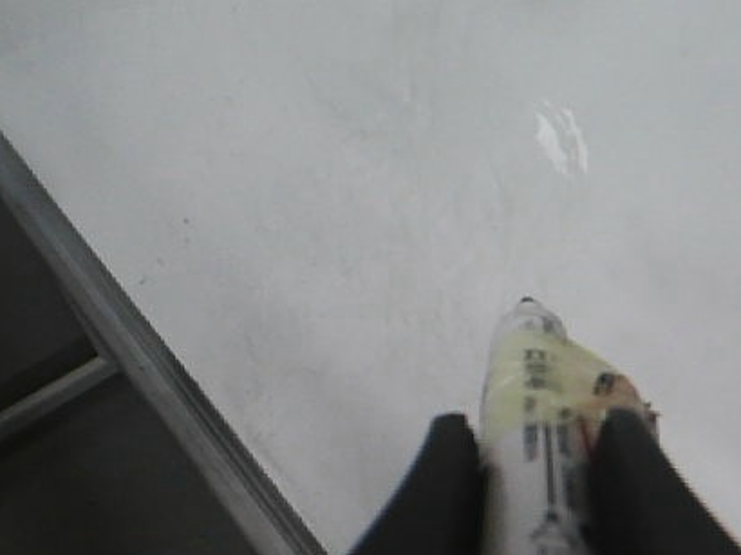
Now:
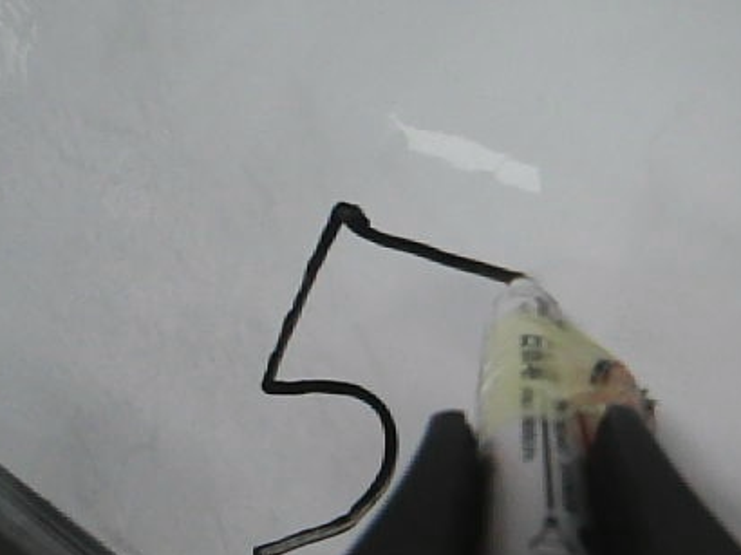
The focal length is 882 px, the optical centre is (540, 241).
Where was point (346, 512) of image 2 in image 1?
hidden
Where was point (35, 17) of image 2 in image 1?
out of view
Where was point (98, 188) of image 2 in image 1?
[340, 134]
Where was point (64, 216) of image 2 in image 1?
[298, 144]
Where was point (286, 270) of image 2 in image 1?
[500, 270]
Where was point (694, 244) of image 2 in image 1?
out of view
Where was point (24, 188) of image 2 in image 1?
[266, 106]
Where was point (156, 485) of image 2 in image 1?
[309, 407]
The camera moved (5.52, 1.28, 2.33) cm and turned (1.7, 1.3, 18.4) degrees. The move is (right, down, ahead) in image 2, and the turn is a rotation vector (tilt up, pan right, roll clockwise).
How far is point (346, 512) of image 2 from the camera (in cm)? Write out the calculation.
Match in image 1: hidden, so can't triangulate
Depth: about 23.3 cm
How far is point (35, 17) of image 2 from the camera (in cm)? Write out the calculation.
Match in image 1: out of view, so can't triangulate
Depth: about 28.3 cm
